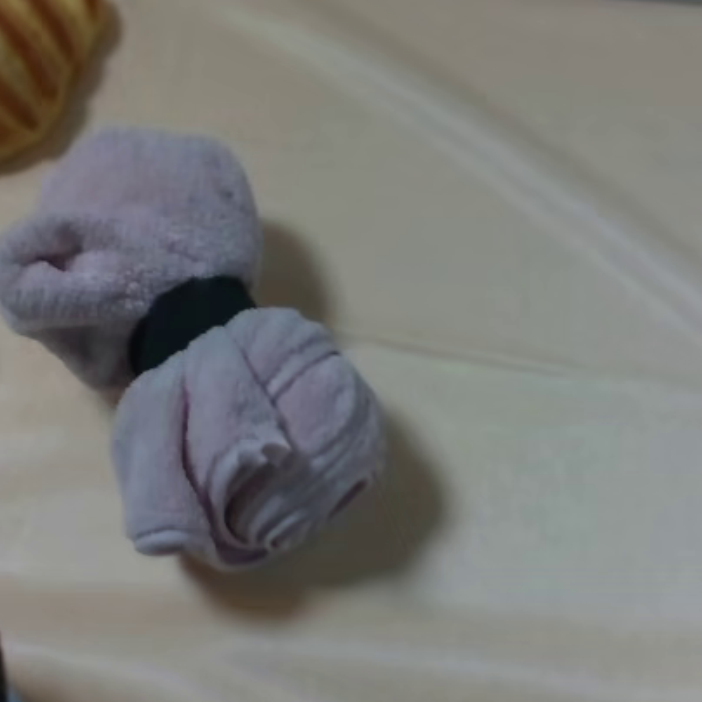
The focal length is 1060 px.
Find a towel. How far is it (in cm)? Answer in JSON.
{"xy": [249, 428], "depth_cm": 36.6}
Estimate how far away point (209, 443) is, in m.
0.369
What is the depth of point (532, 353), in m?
0.473
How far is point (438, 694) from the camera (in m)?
0.412
